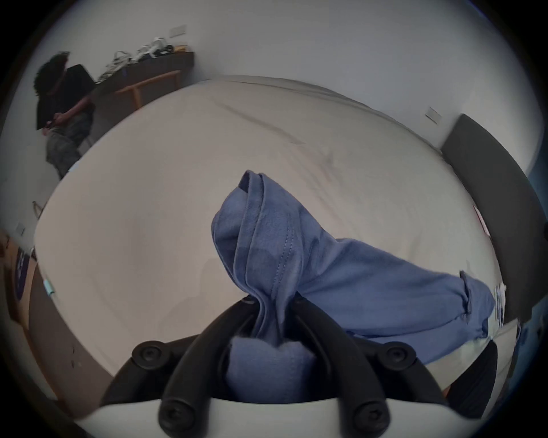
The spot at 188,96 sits 19.9 inches from the camera.
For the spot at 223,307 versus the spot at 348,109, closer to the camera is the spot at 223,307.
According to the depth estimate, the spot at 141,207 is 7.6 inches from the camera.
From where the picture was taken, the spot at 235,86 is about 25.2 inches away.
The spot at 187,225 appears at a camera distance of 7.5 inches.
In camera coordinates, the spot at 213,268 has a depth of 6.6 inches.
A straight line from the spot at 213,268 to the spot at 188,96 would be 29.4 inches long.
